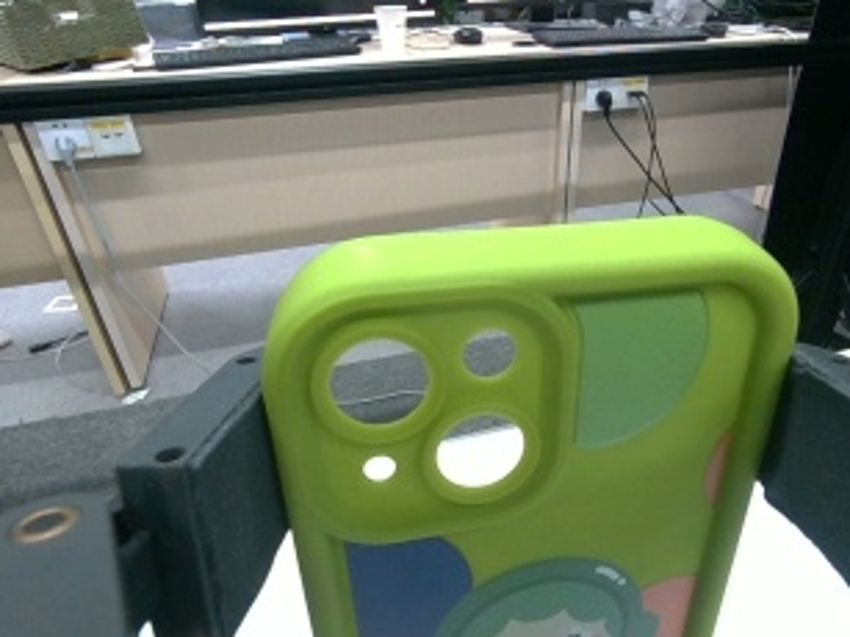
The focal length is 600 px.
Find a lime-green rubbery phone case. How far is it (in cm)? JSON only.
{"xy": [519, 541], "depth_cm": 9.5}
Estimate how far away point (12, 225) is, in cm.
131.4
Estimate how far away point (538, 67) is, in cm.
96.4
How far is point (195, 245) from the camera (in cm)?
146.5
